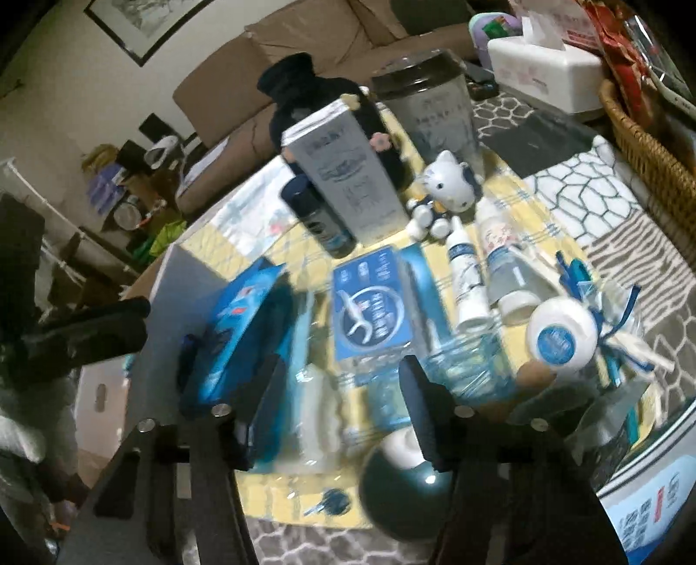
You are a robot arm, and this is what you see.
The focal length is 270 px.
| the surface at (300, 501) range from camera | 15.6 cm |
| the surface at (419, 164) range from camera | 28.0 cm |
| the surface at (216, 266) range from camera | 40.0 cm |
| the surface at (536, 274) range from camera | 13.5 cm |
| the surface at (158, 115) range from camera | 118.5 cm |
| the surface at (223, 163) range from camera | 93.2 cm |
